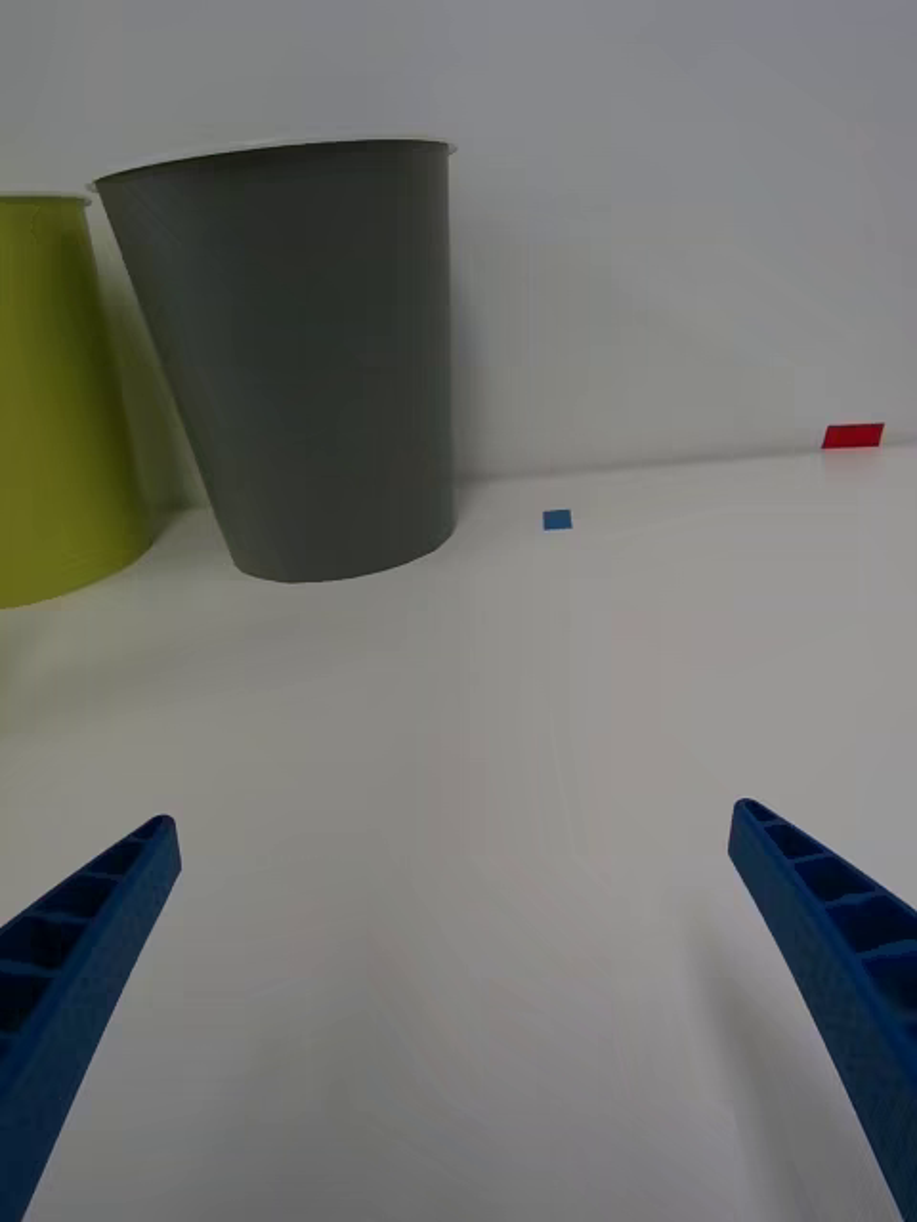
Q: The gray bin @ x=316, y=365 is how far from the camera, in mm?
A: Depth: 398 millimeters.
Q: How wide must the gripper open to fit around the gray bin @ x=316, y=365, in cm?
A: Around 16.5 centimeters across.
